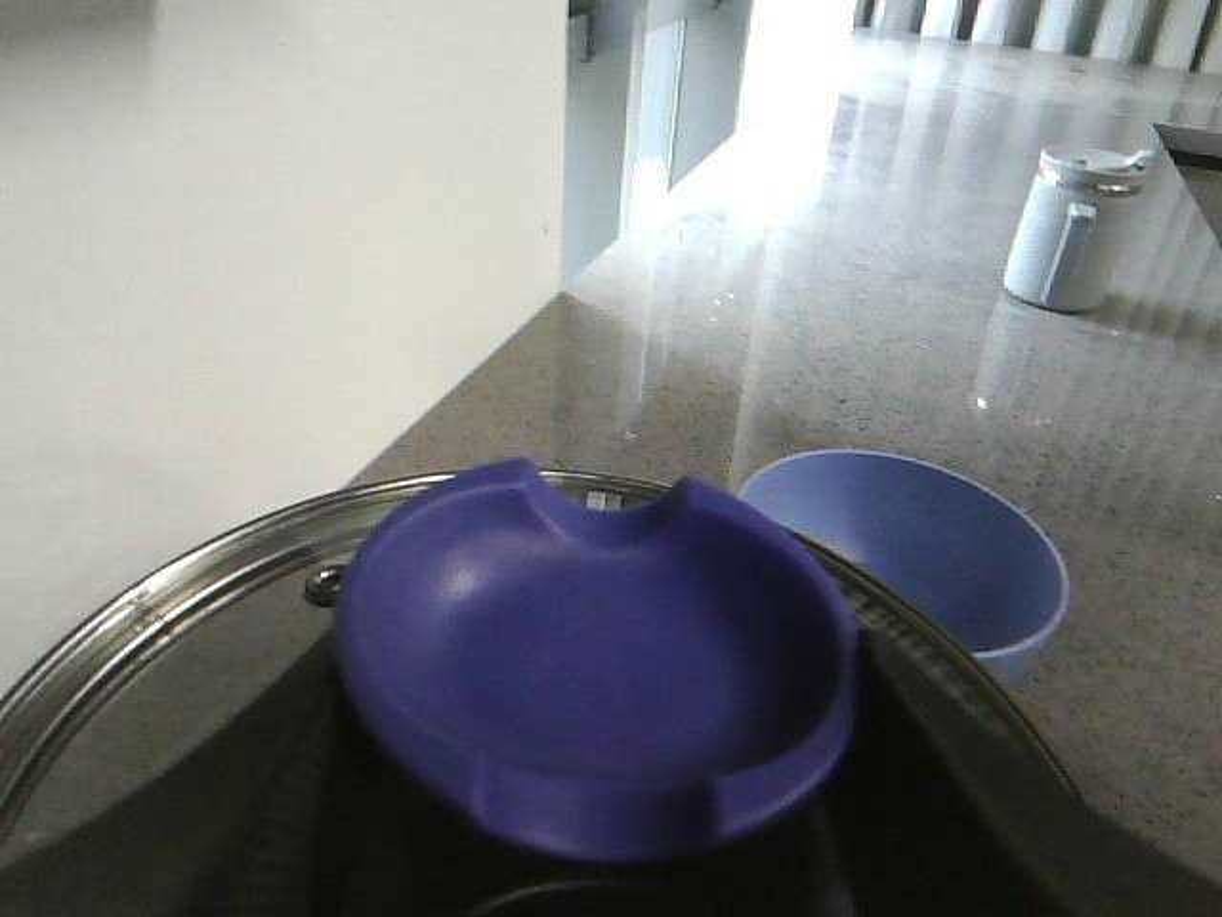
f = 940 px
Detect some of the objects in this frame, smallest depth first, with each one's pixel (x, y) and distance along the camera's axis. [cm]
- blue bowl: [673, 675]; 11.0 cm
- blue bowl: [948, 543]; 49.2 cm
- silver metal canister: [1070, 234]; 81.3 cm

